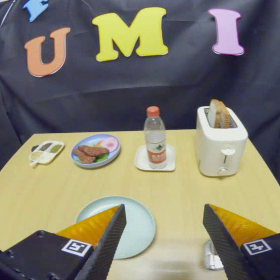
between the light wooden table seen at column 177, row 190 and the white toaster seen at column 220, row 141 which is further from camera The light wooden table.
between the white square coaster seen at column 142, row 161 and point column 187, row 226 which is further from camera The white square coaster seen at column 142, row 161.
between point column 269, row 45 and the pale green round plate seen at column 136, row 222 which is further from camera Point column 269, row 45.
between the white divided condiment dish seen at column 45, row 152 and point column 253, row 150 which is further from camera The white divided condiment dish seen at column 45, row 152.
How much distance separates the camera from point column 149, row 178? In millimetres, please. ~501 mm.
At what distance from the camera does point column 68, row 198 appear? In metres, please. ~0.455 m.
